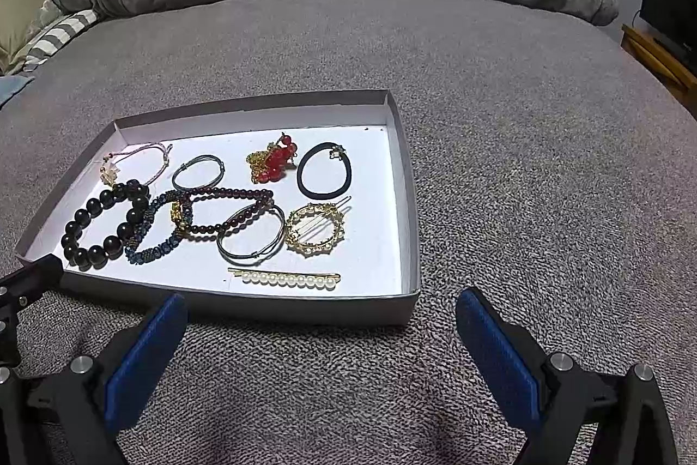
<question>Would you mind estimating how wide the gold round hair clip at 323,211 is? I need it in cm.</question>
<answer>about 3.8 cm</answer>
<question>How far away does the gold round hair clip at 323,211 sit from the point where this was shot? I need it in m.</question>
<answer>about 0.227 m</answer>
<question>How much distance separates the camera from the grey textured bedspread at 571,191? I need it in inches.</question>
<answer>about 8.3 in</answer>
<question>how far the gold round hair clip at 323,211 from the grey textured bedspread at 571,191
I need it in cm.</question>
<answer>about 20.0 cm</answer>
